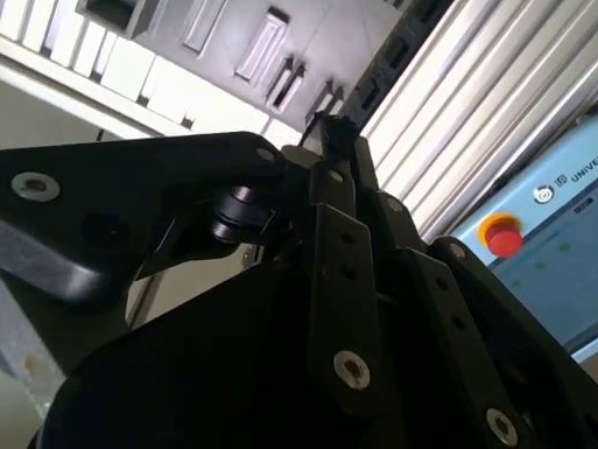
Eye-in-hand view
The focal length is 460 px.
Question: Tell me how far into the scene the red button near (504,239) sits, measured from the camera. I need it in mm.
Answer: 383 mm

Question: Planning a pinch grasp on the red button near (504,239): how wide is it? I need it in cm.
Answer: 2.6 cm

